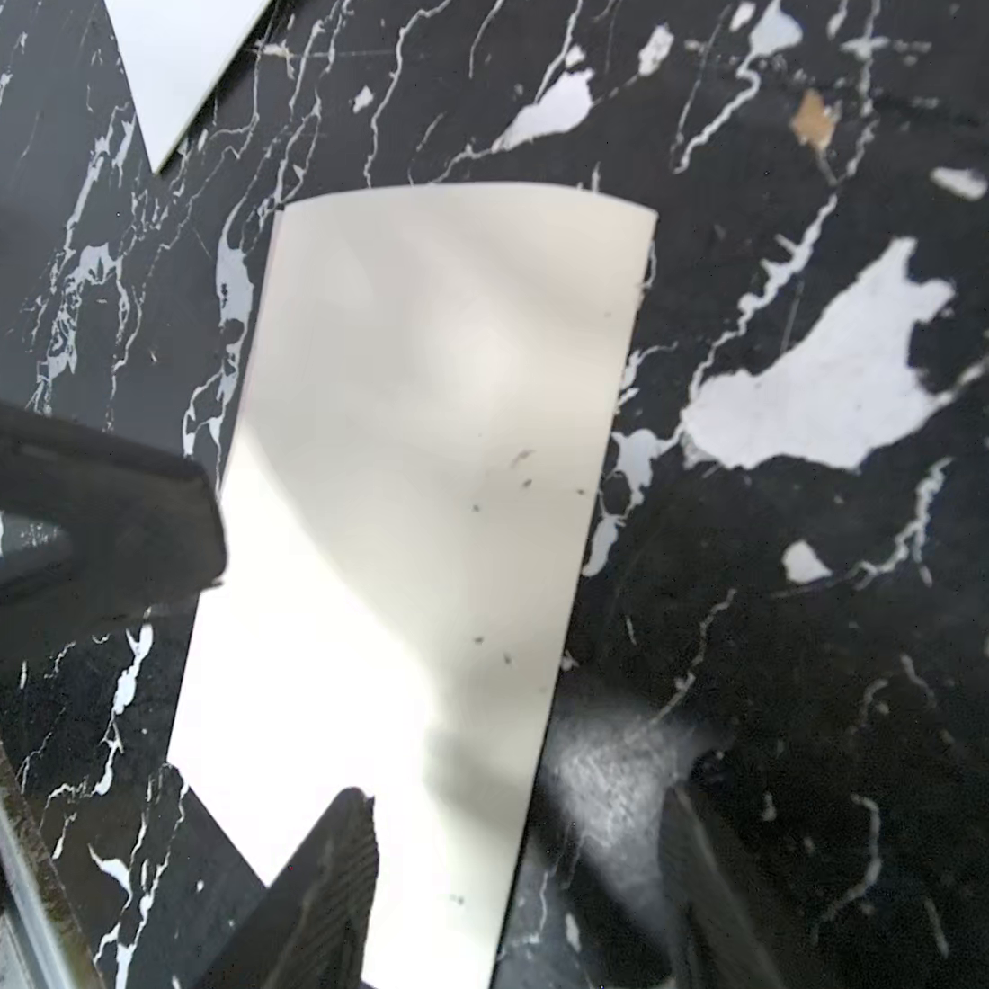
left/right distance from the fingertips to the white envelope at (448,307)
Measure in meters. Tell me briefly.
Approximately 0.017 m left.
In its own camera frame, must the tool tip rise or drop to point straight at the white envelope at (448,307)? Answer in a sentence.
Shift up.
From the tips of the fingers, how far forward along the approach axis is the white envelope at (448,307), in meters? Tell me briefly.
Looks like 0.067 m.
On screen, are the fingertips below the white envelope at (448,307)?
Yes.
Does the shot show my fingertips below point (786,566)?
Yes.
